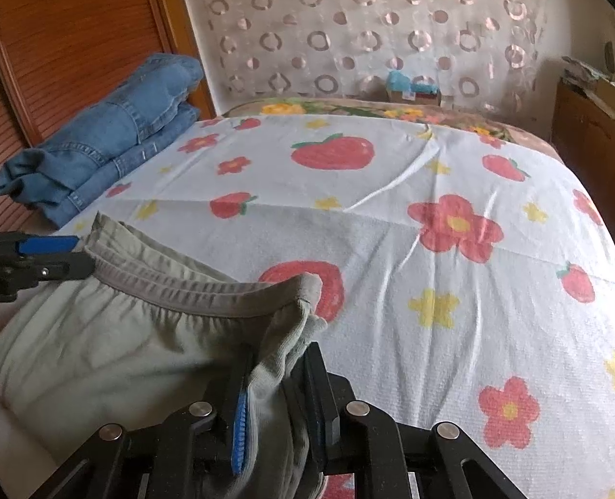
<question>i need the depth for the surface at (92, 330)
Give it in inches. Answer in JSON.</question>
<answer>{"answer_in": 5.1}</answer>
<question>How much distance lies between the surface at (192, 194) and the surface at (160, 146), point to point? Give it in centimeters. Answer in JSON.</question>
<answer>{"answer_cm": 15.7}</answer>
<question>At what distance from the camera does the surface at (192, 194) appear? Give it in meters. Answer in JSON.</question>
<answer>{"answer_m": 0.241}</answer>
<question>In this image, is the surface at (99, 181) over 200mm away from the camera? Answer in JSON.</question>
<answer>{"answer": true}</answer>
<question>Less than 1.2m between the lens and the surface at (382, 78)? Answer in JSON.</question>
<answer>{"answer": false}</answer>
